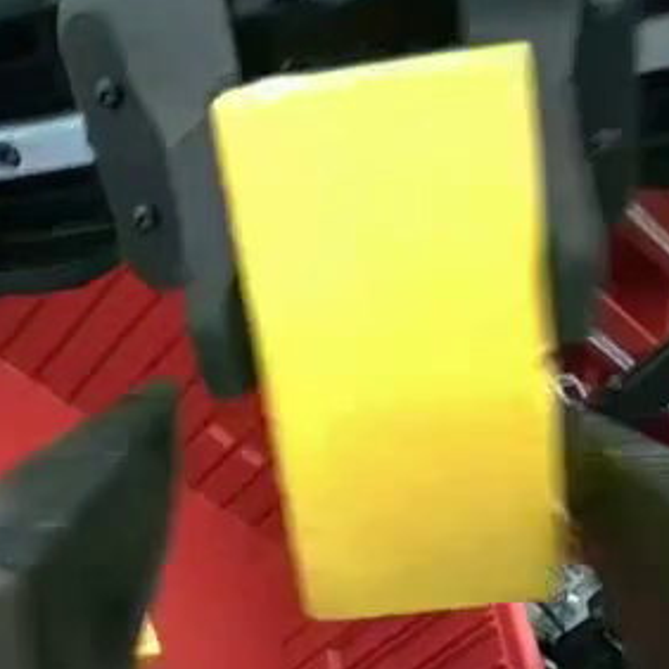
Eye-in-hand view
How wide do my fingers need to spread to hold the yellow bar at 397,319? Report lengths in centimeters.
Approx. 3.2 centimeters

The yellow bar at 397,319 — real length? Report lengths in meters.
Approx. 0.060 meters

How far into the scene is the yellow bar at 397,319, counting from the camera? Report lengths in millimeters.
Approx. 78 millimeters

